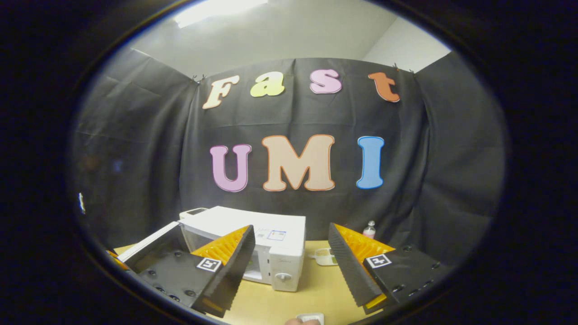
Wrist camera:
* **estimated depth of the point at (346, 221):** 666mm
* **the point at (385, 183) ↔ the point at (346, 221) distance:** 309mm
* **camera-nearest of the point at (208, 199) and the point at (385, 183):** the point at (385, 183)
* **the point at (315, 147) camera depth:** 692mm
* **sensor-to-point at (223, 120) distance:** 777mm
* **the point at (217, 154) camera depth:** 767mm
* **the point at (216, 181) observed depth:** 771mm
